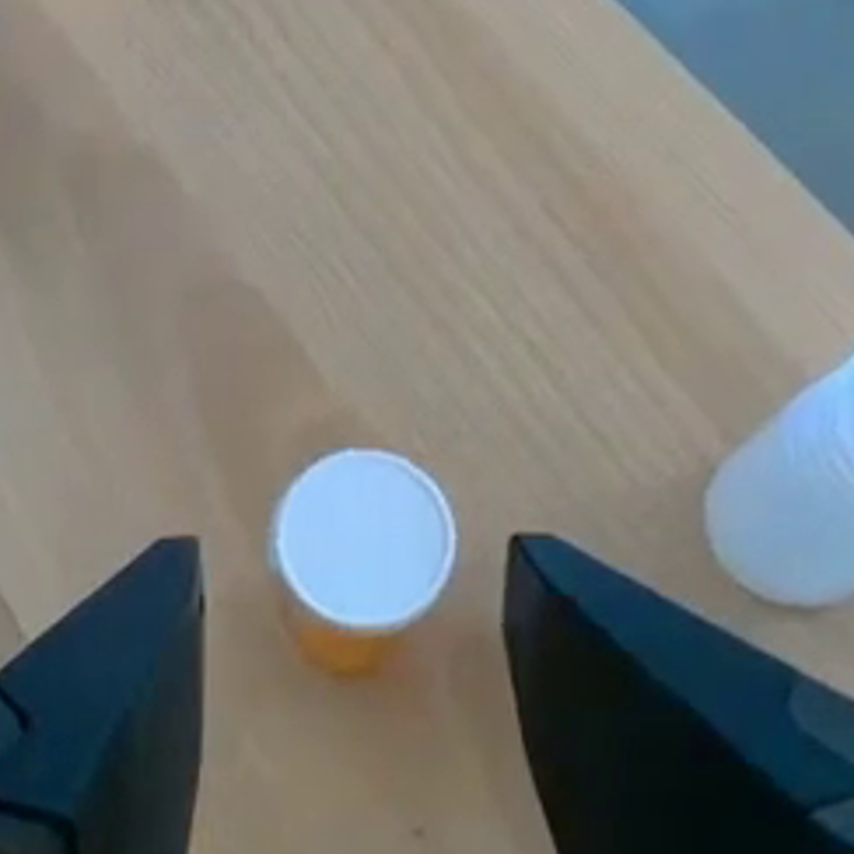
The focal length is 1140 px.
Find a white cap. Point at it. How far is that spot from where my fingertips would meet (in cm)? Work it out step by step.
Where the fingertips would meet: at (373, 584), depth ~ 10.9 cm
White cap: at (355, 558), depth ~ 16.4 cm
Ahead = object depth - fingertip depth = 16.4 - 10.9 = 5.5 cm
Right of the fingertips ~ 0.3 cm
Down from the fingertips ~ 0.6 cm
Straight-line distance = sqrt(ahead**2 + right**2 + down**2) = sqrt(5.5**2 + 0.3**2 + 0.6**2) = 5.5 cm
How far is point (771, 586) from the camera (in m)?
0.214
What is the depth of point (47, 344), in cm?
24.3
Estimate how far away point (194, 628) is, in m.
0.091
